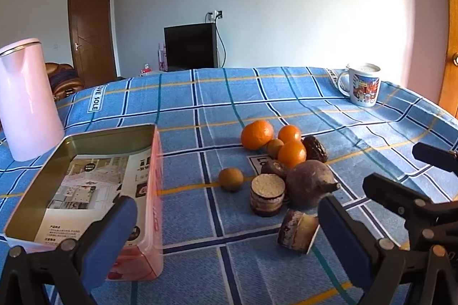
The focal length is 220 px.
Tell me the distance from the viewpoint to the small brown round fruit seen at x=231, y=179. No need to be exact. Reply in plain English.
In camera coordinates, the small brown round fruit seen at x=231, y=179 has a depth of 230mm.
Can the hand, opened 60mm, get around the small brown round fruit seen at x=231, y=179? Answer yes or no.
Yes.
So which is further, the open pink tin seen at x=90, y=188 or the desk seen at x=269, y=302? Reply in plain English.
Between the open pink tin seen at x=90, y=188 and the desk seen at x=269, y=302, the more distant from the lens is the open pink tin.
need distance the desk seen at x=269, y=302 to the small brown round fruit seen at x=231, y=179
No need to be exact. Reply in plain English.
The actual distance between the desk seen at x=269, y=302 and the small brown round fruit seen at x=231, y=179 is close to 133mm.
